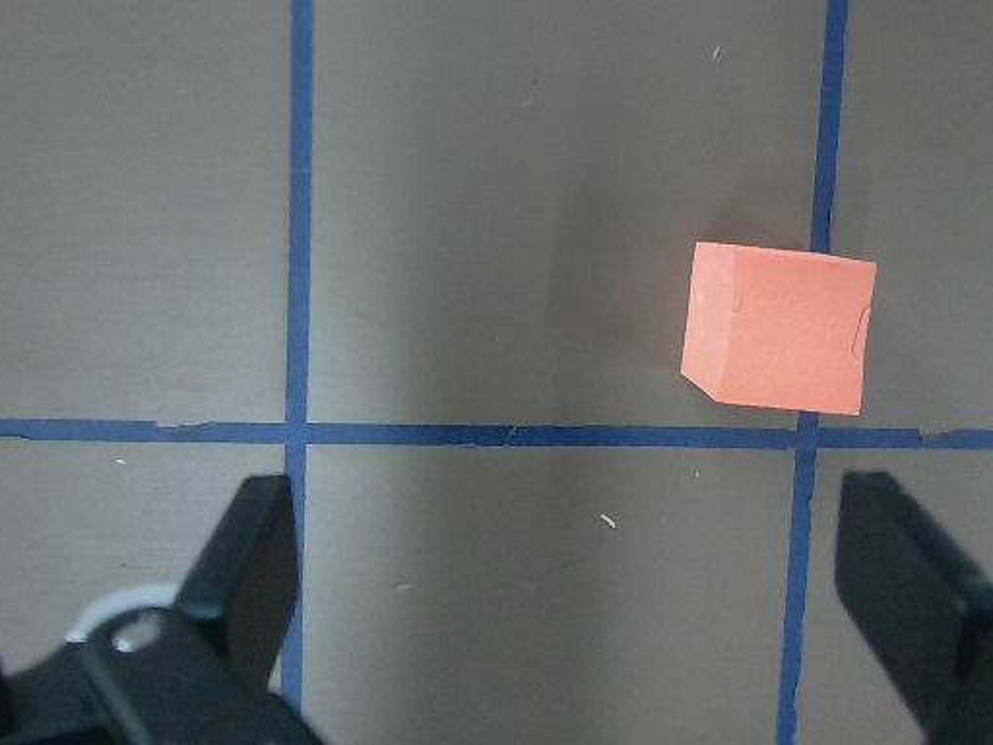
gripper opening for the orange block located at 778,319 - 83 millimetres
